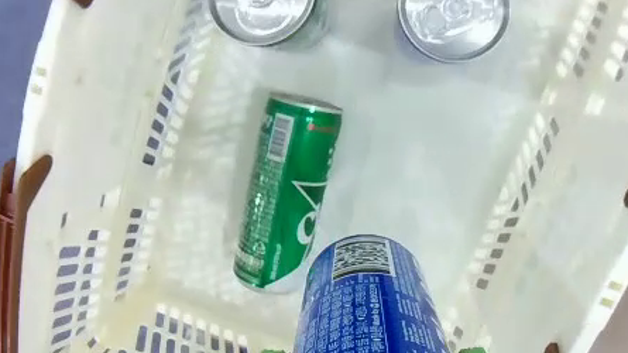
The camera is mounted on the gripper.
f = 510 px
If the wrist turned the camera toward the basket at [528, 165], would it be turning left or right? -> right
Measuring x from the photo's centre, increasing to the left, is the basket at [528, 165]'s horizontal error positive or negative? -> negative
